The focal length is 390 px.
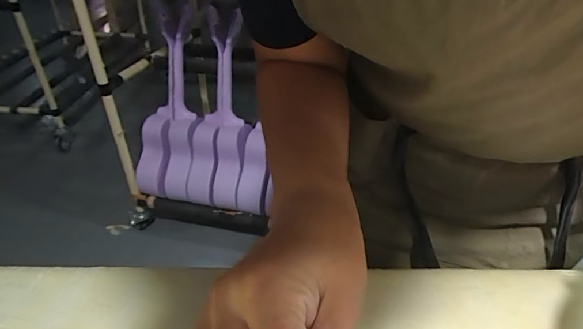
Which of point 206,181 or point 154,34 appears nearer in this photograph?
point 206,181

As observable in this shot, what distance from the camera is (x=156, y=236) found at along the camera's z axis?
1333mm

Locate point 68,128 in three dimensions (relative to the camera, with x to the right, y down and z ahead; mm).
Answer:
(-975, -155, 1738)

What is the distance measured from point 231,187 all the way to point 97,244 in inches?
31.04

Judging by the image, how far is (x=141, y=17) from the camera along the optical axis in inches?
89.80

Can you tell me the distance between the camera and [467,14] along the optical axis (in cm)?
17.1

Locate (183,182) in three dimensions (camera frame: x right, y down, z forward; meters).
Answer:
(-0.327, 0.057, 1.187)

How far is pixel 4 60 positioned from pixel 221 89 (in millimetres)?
1562

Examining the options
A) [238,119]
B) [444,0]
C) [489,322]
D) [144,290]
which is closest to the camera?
[444,0]

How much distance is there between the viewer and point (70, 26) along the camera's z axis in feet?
7.275

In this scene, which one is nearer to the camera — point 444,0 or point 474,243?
point 444,0

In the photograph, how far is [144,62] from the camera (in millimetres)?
1161

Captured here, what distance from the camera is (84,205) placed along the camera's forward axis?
1732mm

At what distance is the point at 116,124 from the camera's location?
3.555 ft

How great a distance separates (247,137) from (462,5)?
39.30 inches

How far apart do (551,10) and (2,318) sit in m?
0.331

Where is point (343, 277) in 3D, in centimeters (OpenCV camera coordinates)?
(2.3, 5.0, 16.7)

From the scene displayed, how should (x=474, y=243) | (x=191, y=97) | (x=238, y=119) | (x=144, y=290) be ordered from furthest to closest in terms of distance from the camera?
(x=191, y=97), (x=238, y=119), (x=474, y=243), (x=144, y=290)

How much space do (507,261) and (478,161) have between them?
0.149m

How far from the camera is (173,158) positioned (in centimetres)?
118.7

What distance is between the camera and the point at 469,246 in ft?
1.367

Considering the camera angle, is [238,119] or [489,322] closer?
[489,322]

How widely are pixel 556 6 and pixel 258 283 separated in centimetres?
16.7
